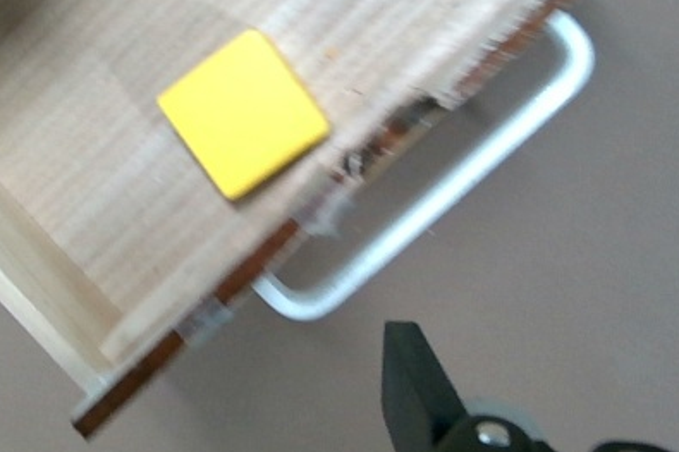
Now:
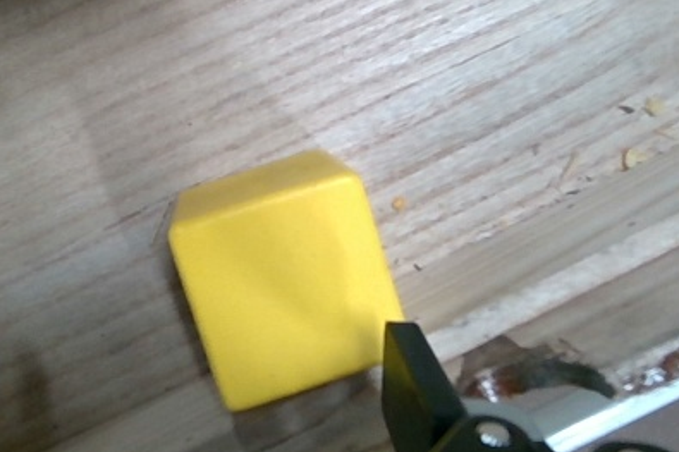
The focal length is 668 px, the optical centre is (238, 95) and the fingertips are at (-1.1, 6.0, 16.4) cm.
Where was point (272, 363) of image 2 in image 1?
[252, 174]
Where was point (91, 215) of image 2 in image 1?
[134, 126]
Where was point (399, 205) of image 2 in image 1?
[331, 54]
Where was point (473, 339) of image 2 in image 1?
[376, 113]
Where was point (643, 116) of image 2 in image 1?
out of view
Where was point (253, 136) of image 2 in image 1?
[217, 41]
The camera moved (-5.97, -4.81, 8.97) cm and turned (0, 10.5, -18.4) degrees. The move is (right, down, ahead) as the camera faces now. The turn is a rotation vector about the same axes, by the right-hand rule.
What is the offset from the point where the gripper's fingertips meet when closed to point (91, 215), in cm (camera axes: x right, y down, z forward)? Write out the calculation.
In image 1: (134, 126)
Lens distortion: small
Corrected for the turn = (134, 126) rotated by (0, -10.5, 18.4) degrees = (1, 71)
Parallax in y = 71 − 215 = -144 px
Pixels from centre = 71 − 95 = -24 px
Depth = (focal length × move down − pixels from centre × move ahead) / parallax = (668 × (-4.81) − (-24) × 8.97) / (-144) = (-3213.08 − (-215.28)) / (-144) = -2997.8 / (-144) = 20.8 cm
Right of the camera = (x − centre x) × depth / focal length = (91 − 238) × 20.8 / 668 = -4.6 cm
Down from the camera = (y − centre y) × depth / focal length = (215 − 95) × 20.8 / 668 = 3.7 cm
Offset = (right, down, depth) − fingertips = (-4.6, 3.7, 20.8) − (-1.1, 6.0, 16.4) = (-3.5, -2.3, 4.4) cm
If I closed now, would that point be between the fingertips? no
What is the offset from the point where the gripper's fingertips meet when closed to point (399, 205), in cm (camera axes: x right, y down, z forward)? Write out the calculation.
In image 1: (331, 54)
Lens distortion: small
Corrected for the turn = (331, 54) rotated by (0, -10.5, 18.4) degrees = (218, 66)
Parallax in x = 218 − 399 = -181 px
Pixels from centre = 218 − 238 = -20 px
Depth = (focal length × move right − pixels from centre × move ahead) / parallax = (668 × (-5.97) − (-20) × 8.97) / (-181) = (-3987.96 − (-179.4)) / (-181) = -3808.56 / (-181) = 21.0 cm
Right of the camera = (x − centre x) × depth / focal length = (399 − 238) × 21.0 / 668 = 5.1 cm
Down from the camera = (y − centre y) × depth / focal length = (205 − 95) × 21.0 / 668 = 3.5 cm
Offset = (right, down, depth) − fingertips = (5.1, 3.5, 21.0) − (-1.1, 6.0, 16.4) = (6.2, -2.5, 4.6) cm
If I closed now, would that point be between the fingertips? no
